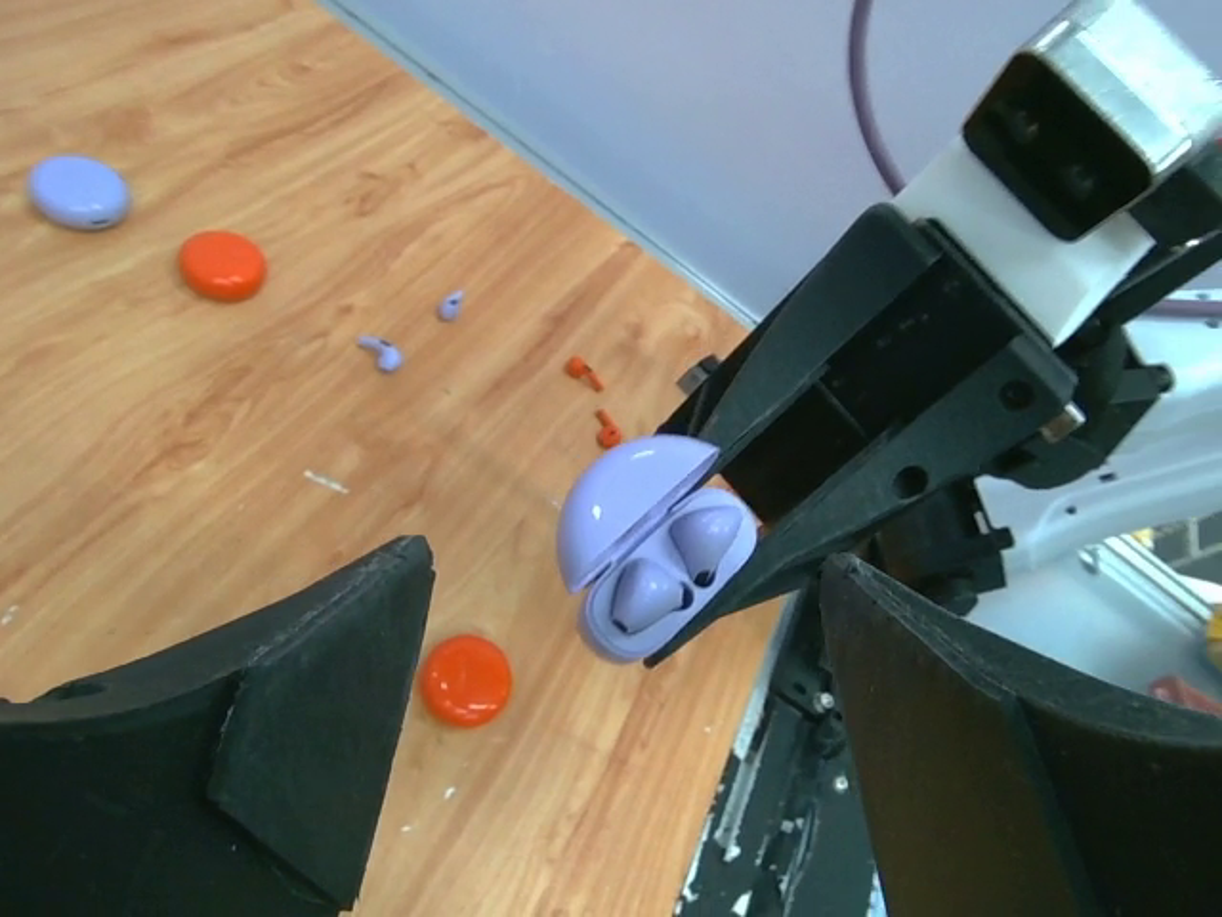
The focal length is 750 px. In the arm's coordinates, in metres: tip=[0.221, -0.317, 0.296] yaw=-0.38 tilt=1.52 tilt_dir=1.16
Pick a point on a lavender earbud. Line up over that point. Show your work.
Lavender earbud: at (701, 533)
Going straight down, the gripper lands at: (603, 575)
Gap right in the image ≈ 0.021 m
Gap up in the image ≈ 0.012 m
Image right, in the arm's axes = (cos(yaw), sin(yaw)) = (cos(-0.38), sin(-0.38)) = (0.929, -0.371)
Image up, in the arm's axes = (-sin(yaw), cos(yaw)) = (0.371, 0.929)
Move = gap right × image right + gap up × image up = 0.021 × (0.929, -0.371) + 0.012 × (0.371, 0.929) = (0.024, 0.003) m
Goal = tip + move = (0.221, -0.317) + (0.024, 0.003) = (0.245, -0.314) m
Length of the move = √(0.024² + 0.003²) = 0.024 m
Lined up to begin with (within 0.02 m)? 0.024 ≥ 0.02, so no
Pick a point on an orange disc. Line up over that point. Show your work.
Orange disc: at (464, 673)
Going straight down, the gripper lands at: (603, 575)
Gap right in the image ≈ 0.028 m (measured in the arm's xy plane; from this camera angle, the point appears left of the landing spot)
Gap up in the image ≈ 0.070 m (measured in the arm's xy plane; from this camera angle, the point appears below the landing spot)
Image right, in the arm's axes = (cos(yaw), sin(yaw)) = (cos(-0.38), sin(-0.38)) = (0.929, -0.371)
Image up, in the arm's axes = (-sin(yaw), cos(yaw)) = (0.371, 0.929)
Move = gap right × image right + gap up × image up = 0.028 × (0.929, -0.371) + 0.070 × (0.371, 0.929) = (0.052, 0.055) m
Goal = tip + move = (0.221, -0.317) + (0.052, 0.055) = (0.273, -0.262) m
Length of the move = √(0.052² + 0.055²) = 0.076 m
Lined up to begin with (within 0.02 m)? 0.076 ≥ 0.02, so no
